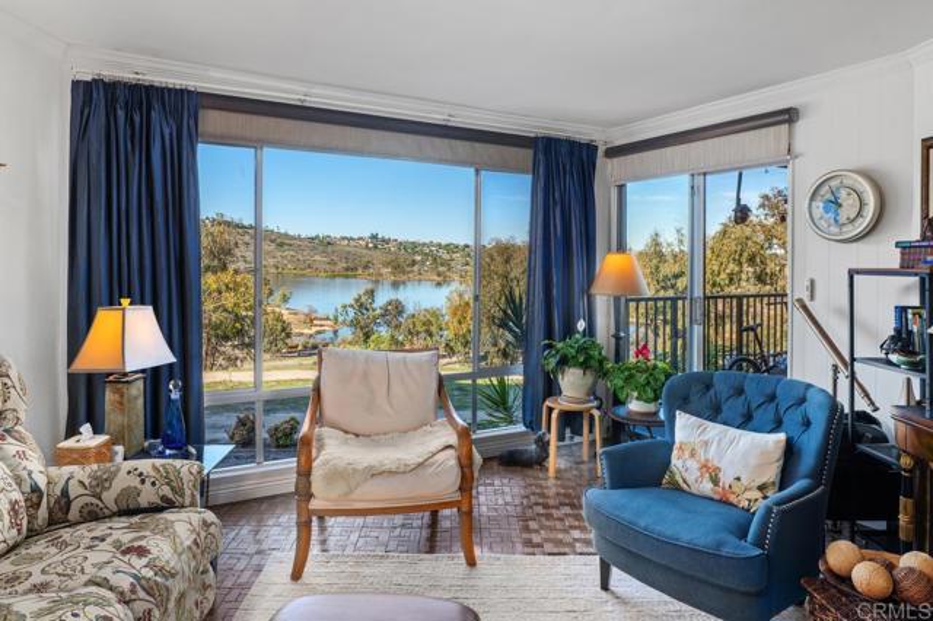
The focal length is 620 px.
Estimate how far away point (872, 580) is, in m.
1.632
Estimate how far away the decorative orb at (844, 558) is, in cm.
179.0
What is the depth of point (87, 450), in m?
2.380
